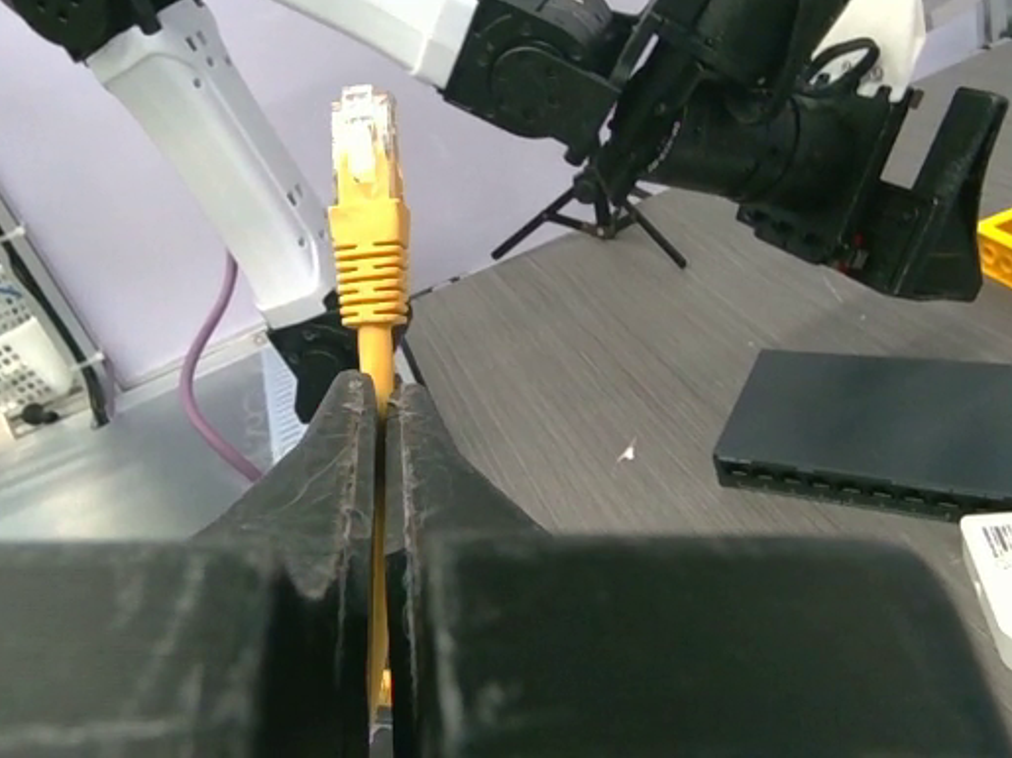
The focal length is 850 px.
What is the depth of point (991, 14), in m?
0.89
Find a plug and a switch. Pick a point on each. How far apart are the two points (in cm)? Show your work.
Plug: at (366, 140), depth ≈ 15.0 cm
Switch: at (895, 429), depth ≈ 44.5 cm
Offset in the image plane ≈ 28.4 cm
Depth offset = 44.5 - 15.0 = 29.5 cm
Straight-line distance = sqrt(offset in the image plane^2 + depth offset^2) = sqrt(28.4^2 + 29.5^2) = 40.9 cm
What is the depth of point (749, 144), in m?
0.38
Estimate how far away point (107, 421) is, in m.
0.83
